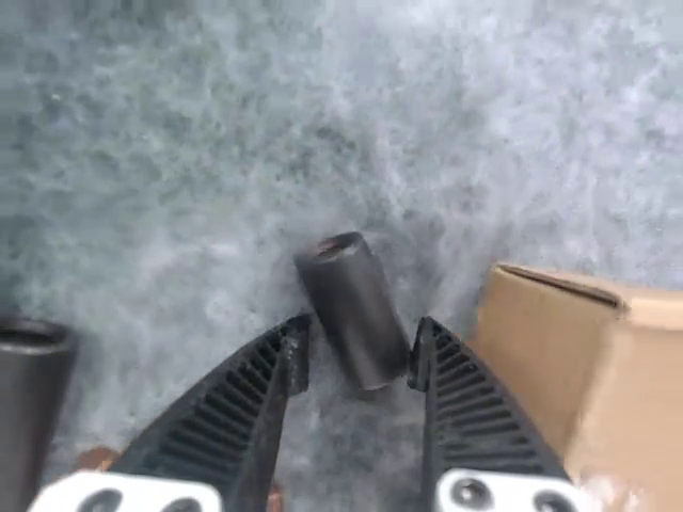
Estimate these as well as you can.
Q: Is point <522, 298> located more distant from the camera compared to point <613, 360>?
A: yes
Q: Is the black sleeve near <351, 304> located more distant from the camera compared to point <559, 95>?
A: no
Q: Is point <197, 171> located more distant from the camera compared to point <353, 446>?
A: no
Q: How far is the cardboard box near <576, 364> from me, looking through this camera?
A: 0.102 m or so.
